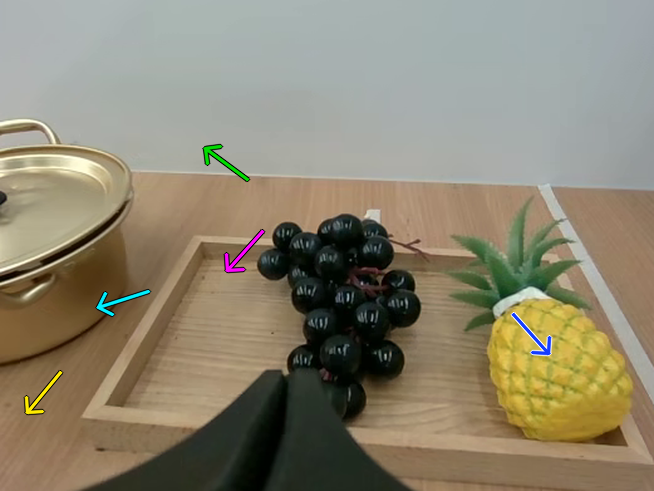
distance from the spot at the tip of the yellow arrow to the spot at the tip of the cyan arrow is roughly 7.2 cm
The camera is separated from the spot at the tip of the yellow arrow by 26.3 cm.
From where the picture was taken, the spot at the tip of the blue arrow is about 20.6 cm away.
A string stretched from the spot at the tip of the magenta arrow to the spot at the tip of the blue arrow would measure 22.2 cm.
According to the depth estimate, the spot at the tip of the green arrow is 48.6 cm from the camera.
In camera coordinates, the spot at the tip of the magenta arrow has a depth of 34.9 cm.
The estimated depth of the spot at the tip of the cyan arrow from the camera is 31.2 cm.
